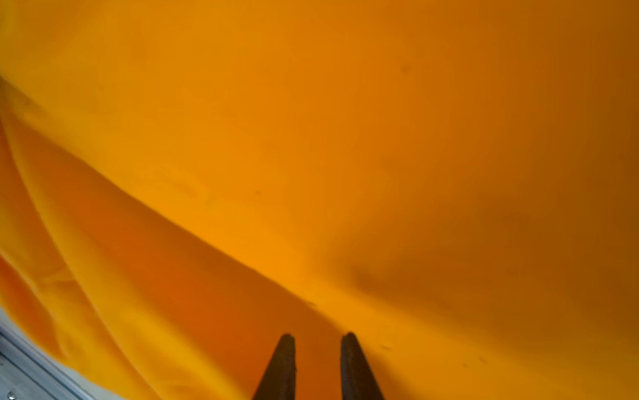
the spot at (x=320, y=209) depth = 10.6 cm
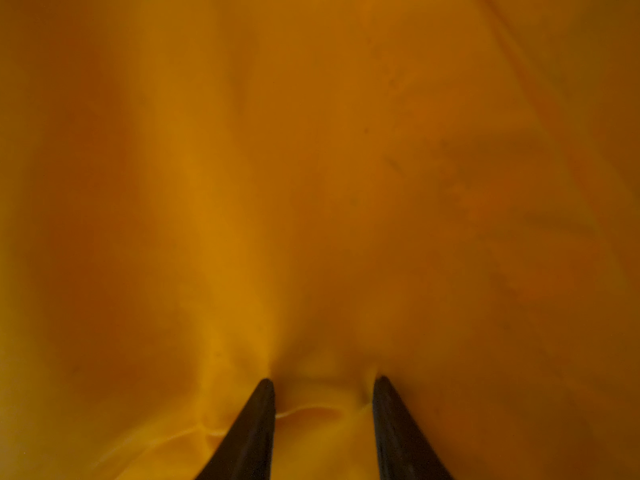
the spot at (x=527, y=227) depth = 8.1 cm
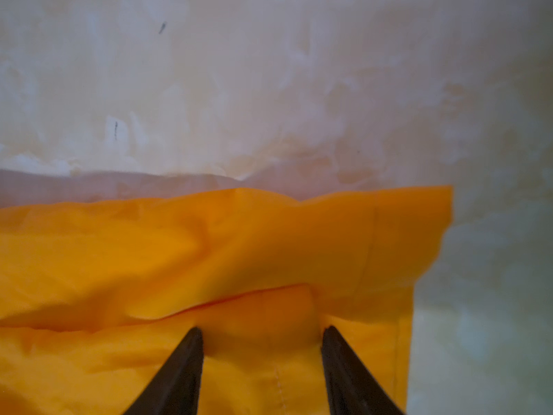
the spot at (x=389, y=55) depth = 9.1 cm
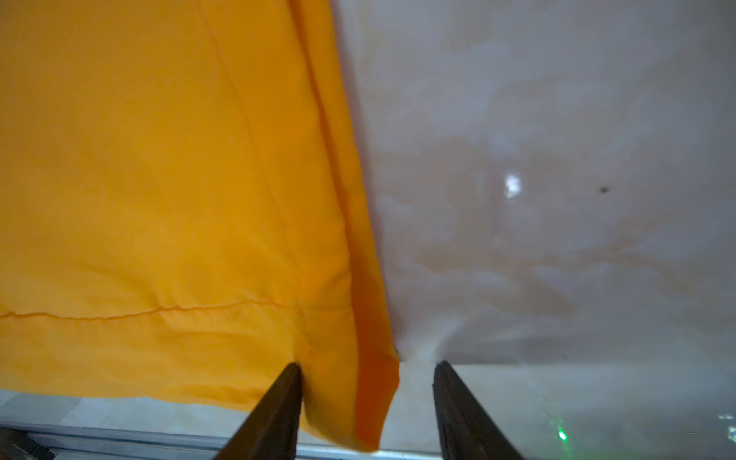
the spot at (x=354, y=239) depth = 7.5 cm
